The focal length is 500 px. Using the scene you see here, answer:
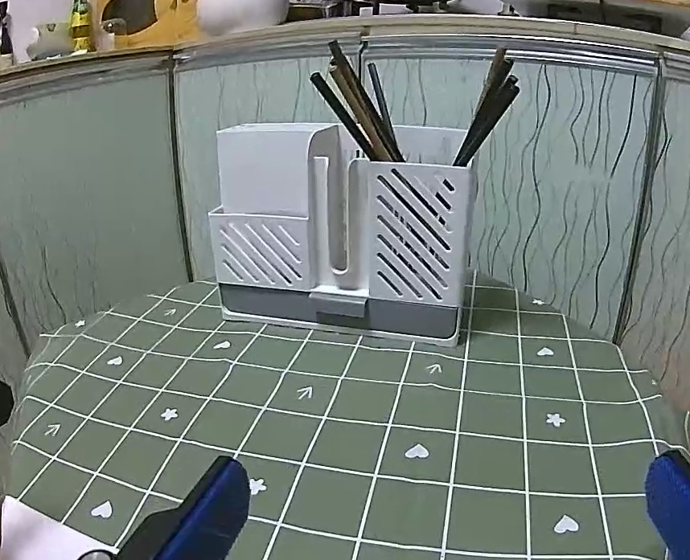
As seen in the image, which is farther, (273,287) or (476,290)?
(476,290)

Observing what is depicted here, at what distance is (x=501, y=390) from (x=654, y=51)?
0.512m

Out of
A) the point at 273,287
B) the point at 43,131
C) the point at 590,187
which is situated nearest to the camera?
the point at 273,287

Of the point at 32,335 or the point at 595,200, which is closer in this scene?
the point at 595,200

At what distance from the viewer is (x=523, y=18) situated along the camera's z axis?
1.960 ft

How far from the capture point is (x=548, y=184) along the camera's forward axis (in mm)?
665

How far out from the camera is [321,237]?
17.29 inches

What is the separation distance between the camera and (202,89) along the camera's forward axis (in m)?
0.923

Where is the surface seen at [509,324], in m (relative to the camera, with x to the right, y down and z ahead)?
(0.161, 0.043, 0.467)

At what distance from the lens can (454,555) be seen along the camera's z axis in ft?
0.780

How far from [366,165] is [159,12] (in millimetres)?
1078

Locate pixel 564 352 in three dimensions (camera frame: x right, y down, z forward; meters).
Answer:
(0.198, 0.065, 0.416)

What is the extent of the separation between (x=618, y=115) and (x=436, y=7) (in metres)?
0.567

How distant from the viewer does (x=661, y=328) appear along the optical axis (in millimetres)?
628

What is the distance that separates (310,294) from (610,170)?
1.501 ft

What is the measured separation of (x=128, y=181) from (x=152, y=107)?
16.0 centimetres

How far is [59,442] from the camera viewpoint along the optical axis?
1.093 feet

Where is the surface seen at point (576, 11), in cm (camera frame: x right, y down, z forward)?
(42.6, -55.2, 80.4)

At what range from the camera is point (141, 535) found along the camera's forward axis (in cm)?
8.0

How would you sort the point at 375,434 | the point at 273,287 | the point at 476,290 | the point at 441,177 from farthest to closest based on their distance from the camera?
the point at 476,290 → the point at 273,287 → the point at 441,177 → the point at 375,434

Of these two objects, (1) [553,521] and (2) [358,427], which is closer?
(1) [553,521]

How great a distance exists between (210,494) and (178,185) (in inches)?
41.16

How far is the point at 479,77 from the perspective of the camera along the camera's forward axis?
2.166 ft
